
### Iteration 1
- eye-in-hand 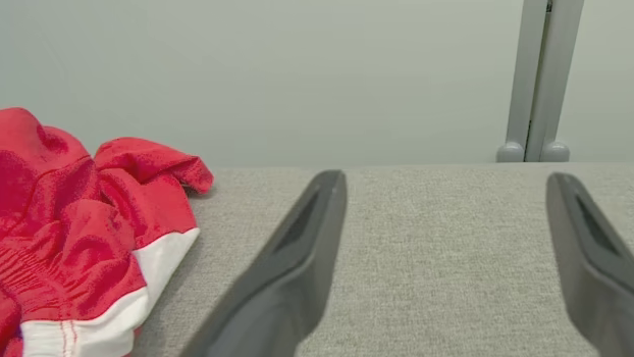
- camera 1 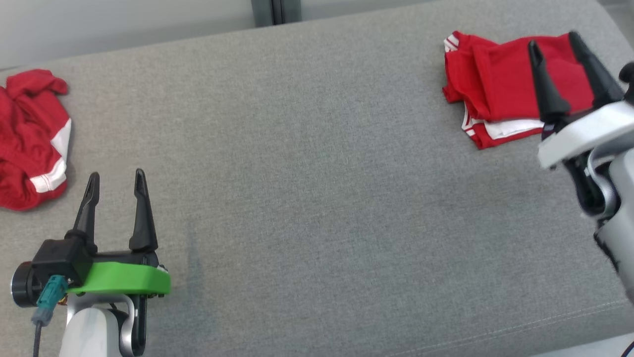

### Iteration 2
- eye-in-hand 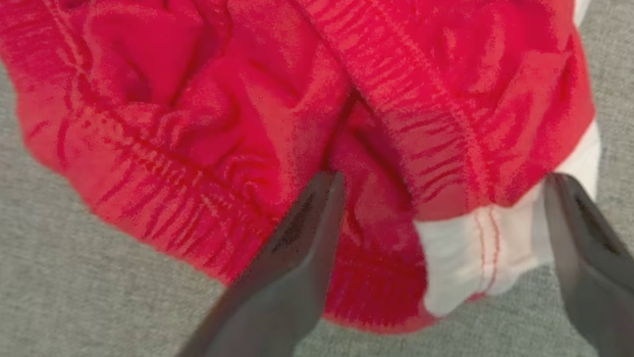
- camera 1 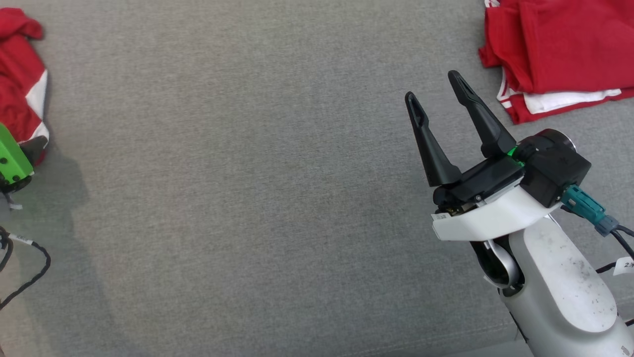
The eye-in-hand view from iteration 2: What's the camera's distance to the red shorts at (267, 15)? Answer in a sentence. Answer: The red shorts at (267, 15) has a depth from the camera of 99 millimetres.
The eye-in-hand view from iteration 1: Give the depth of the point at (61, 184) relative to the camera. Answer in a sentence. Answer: The point at (61, 184) is at a depth of 286 millimetres.
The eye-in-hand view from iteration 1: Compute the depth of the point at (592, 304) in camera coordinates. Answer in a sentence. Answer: Measured from the camera, the point at (592, 304) is 74 millimetres away.
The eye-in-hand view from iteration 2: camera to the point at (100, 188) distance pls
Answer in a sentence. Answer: Relative to the camera, the point at (100, 188) sits at a depth of 111 millimetres.
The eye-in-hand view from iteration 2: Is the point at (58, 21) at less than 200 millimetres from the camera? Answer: Yes.
